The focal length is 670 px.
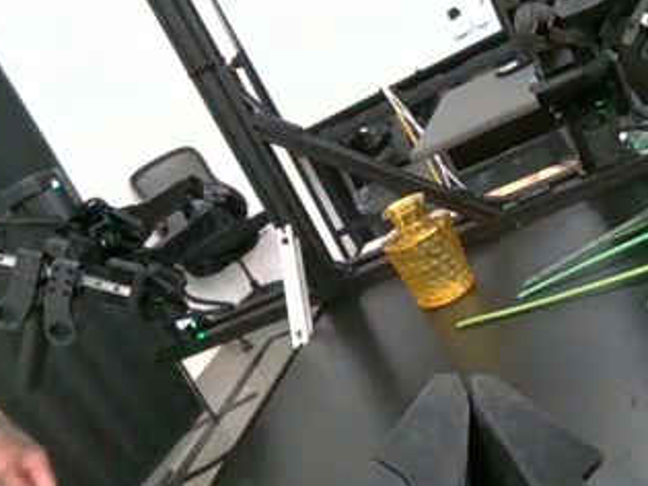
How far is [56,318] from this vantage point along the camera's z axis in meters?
0.749

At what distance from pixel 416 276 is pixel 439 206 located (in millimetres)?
144

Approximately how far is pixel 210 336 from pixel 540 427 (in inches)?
35.06

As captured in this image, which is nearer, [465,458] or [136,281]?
[465,458]

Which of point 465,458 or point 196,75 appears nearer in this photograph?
point 465,458

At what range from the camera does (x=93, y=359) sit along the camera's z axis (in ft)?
9.365

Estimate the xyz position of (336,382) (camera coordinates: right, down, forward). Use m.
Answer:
(0.013, 0.127, 0.607)

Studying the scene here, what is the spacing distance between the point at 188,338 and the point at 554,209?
1.746 ft

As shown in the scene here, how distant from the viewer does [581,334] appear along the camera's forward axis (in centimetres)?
45.9

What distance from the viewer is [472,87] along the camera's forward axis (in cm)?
144.7

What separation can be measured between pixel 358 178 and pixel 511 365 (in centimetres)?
39.1

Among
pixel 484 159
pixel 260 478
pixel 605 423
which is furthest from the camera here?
pixel 484 159

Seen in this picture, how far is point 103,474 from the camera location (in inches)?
107.43

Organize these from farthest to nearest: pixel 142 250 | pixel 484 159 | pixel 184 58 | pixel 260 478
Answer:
pixel 484 159 > pixel 142 250 > pixel 184 58 > pixel 260 478

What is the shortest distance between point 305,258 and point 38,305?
302 mm

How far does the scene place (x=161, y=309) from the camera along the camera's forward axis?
930 millimetres

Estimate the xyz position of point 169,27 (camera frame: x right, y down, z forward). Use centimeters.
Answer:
(-16.3, -23.2, 76.8)

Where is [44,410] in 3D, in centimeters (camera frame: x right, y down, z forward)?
(-104.4, 63.9, 263.2)

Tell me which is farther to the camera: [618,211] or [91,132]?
[91,132]

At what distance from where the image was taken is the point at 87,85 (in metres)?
2.904

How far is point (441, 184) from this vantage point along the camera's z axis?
2.516 feet

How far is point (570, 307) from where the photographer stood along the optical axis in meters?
0.502

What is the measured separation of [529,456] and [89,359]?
296.5 cm
